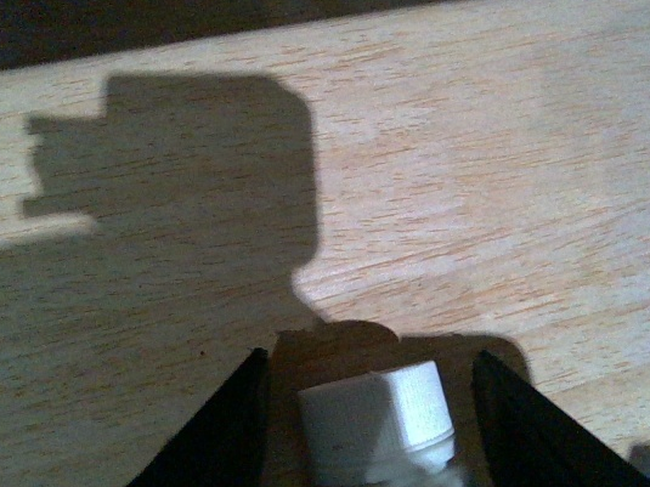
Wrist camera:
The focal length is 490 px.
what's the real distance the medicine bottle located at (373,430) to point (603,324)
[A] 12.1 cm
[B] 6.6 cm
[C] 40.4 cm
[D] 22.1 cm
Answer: B
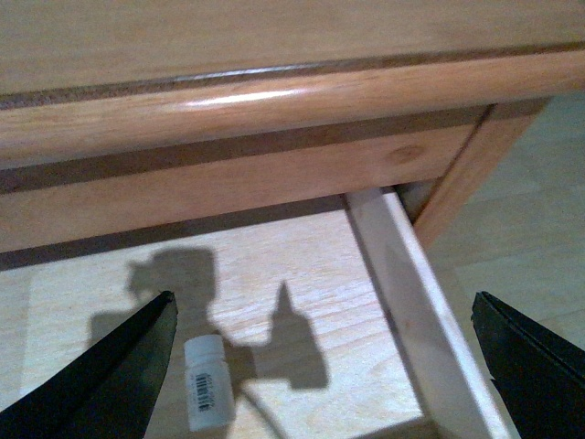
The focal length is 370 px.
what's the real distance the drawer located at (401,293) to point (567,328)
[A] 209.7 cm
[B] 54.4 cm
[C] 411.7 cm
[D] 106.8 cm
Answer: B
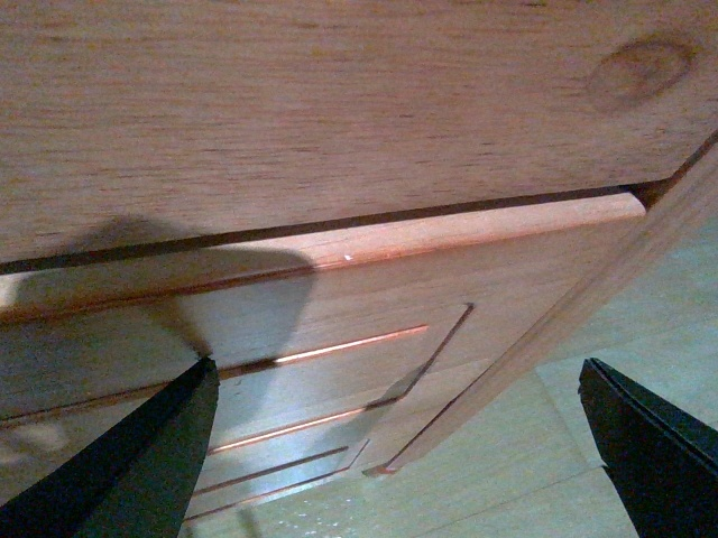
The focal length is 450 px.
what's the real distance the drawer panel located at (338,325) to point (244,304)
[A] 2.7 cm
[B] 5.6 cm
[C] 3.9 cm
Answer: A
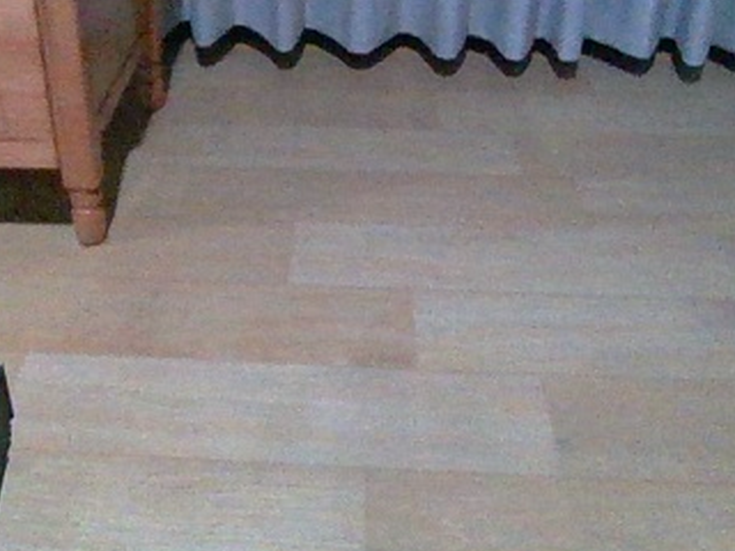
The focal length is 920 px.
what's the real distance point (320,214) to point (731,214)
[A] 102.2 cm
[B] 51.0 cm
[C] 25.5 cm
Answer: B
